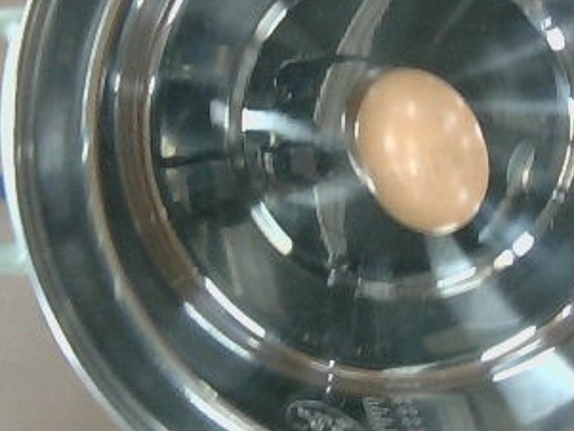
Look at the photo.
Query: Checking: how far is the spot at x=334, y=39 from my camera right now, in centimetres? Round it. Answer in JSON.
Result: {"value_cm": 31}
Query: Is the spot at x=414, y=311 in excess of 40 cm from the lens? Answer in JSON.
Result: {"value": false}
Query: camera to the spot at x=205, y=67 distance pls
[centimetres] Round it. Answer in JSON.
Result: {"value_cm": 29}
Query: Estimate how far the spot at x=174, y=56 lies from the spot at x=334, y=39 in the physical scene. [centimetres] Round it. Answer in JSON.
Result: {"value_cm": 6}
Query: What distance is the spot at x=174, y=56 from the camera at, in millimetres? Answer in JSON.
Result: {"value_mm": 281}
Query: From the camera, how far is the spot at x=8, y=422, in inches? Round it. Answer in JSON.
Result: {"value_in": 14}
